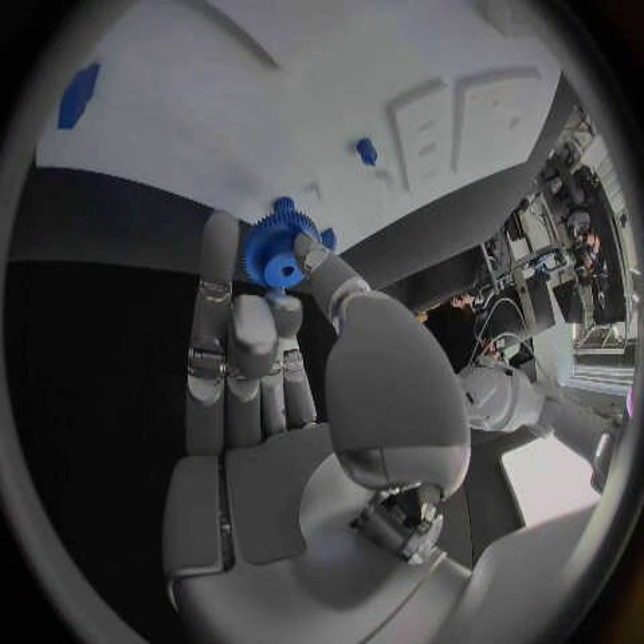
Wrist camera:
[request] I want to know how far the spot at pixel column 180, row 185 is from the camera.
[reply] 0.105 m
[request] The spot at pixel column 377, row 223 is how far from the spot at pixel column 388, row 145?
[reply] 0.124 m
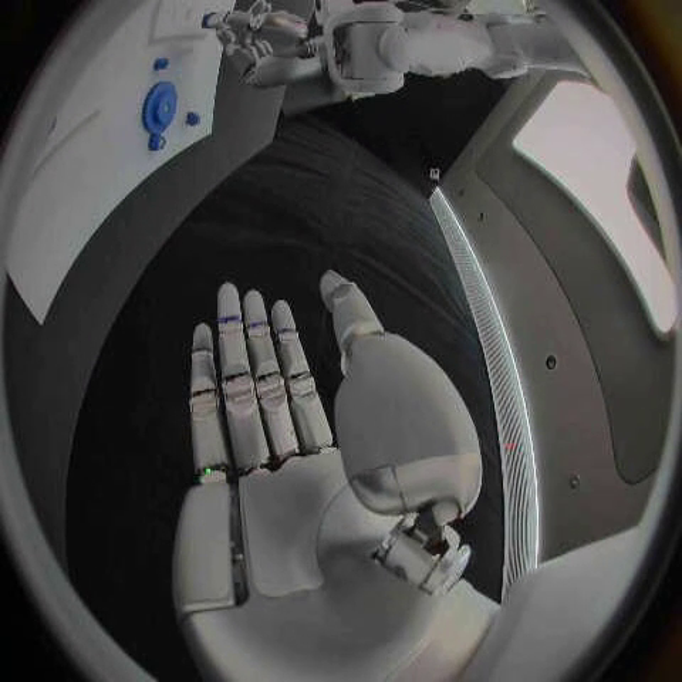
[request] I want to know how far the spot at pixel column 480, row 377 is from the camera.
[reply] 1.132 m
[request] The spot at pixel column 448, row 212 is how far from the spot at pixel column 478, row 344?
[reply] 1.590 m
